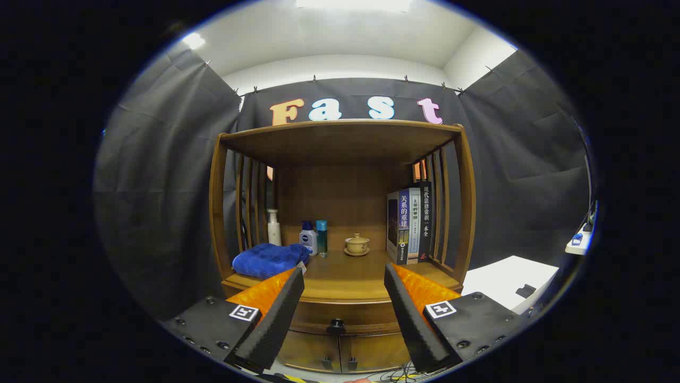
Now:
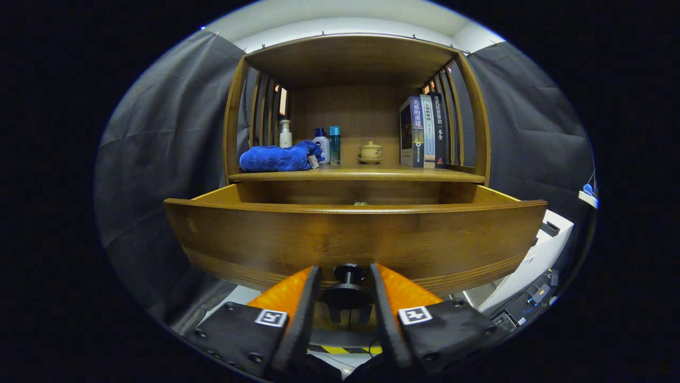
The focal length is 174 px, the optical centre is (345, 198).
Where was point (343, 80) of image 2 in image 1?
[330, 161]
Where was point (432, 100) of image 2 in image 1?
[421, 193]
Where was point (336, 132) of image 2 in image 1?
[322, 227]
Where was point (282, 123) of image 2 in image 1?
[269, 213]
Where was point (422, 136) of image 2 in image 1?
[406, 237]
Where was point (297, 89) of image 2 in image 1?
[284, 166]
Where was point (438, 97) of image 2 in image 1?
[427, 188]
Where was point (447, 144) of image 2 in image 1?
[432, 237]
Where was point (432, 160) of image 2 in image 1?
[415, 257]
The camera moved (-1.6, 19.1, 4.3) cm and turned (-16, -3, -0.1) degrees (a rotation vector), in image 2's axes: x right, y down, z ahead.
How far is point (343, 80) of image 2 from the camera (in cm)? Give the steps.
Match in image 1: (330, 161)
Lens distortion: too large to triangulate
Depth ~ 50.6 cm
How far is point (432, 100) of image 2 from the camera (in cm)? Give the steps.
Match in image 1: (421, 193)
Lens distortion: too large to triangulate
Depth ~ 38.5 cm
